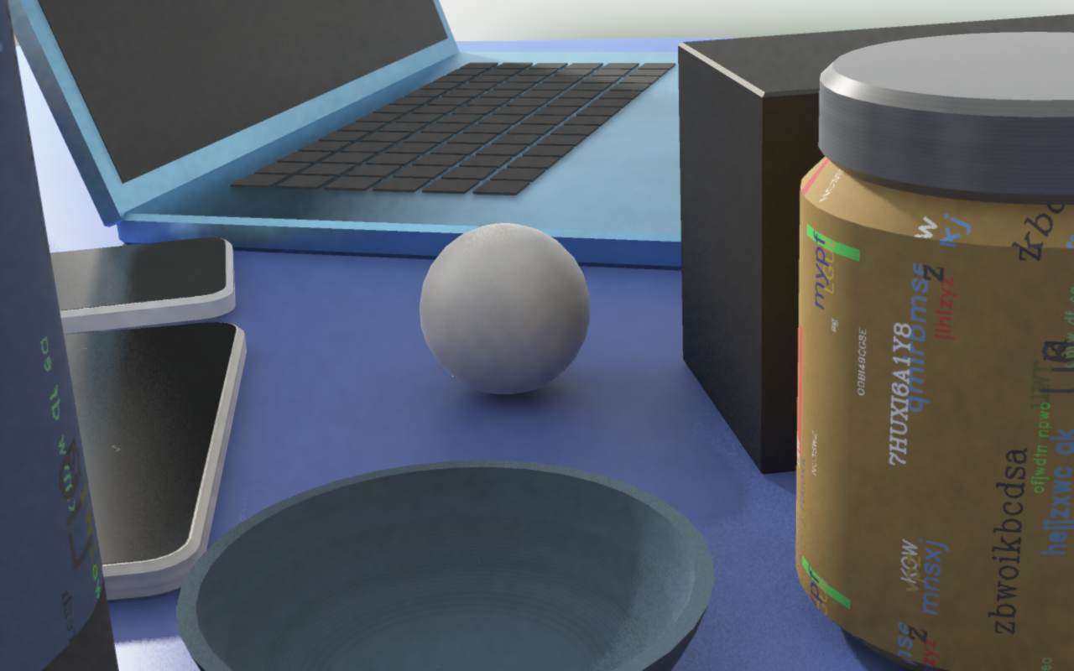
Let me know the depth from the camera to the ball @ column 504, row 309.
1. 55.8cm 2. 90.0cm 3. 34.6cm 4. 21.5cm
3.
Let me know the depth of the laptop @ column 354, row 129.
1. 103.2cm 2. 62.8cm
2.
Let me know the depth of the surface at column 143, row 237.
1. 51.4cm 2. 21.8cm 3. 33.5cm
1.
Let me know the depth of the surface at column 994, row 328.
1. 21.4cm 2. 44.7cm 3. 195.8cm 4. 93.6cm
1.
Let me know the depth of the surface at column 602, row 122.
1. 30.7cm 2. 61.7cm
2.
